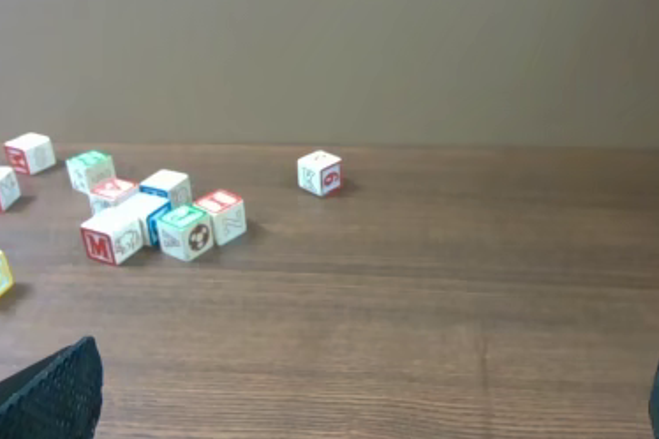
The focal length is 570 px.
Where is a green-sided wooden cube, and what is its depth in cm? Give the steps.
Pixel: (184, 223)
Edge pixels: (180, 207), (191, 259)
Span in the image = √((191 - 180)² + (259 - 207)²) = 53 px
Physical span ≈ 4.0 cm
Depth = focal length · physical span / span in the image = 570 · 4.0 / 53 = 43.0 cm
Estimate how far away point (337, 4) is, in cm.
57.9
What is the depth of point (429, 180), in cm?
55.8
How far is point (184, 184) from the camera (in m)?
0.496
